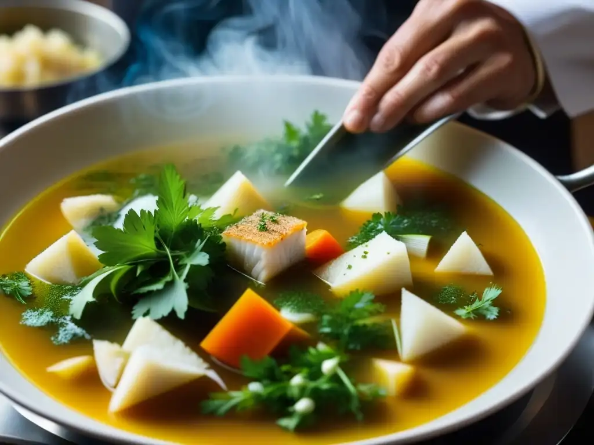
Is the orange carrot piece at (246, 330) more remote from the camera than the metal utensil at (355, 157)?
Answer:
no
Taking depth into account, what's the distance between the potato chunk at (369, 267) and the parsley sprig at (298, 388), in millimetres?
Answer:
The distance is about 87 millimetres.
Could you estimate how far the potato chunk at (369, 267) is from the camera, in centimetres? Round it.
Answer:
51 centimetres.
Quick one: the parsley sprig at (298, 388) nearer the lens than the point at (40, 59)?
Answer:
yes
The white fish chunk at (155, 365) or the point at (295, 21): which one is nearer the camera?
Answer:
The white fish chunk at (155, 365) is the nearer one.
